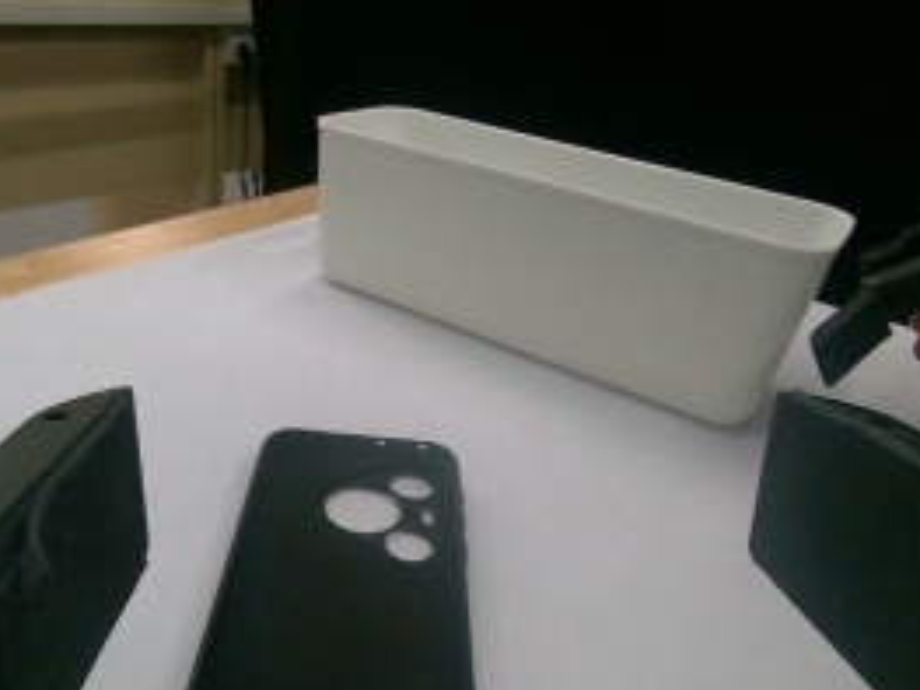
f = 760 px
The Euclidean distance from the phone case at (330, 660) to the white bin at (575, 253) measures 23.8 cm.
At its longest, the white bin at (575, 253) measures roughly 25.8 cm.
The camera is separated from the phone case at (330, 660) by 22.5 cm.
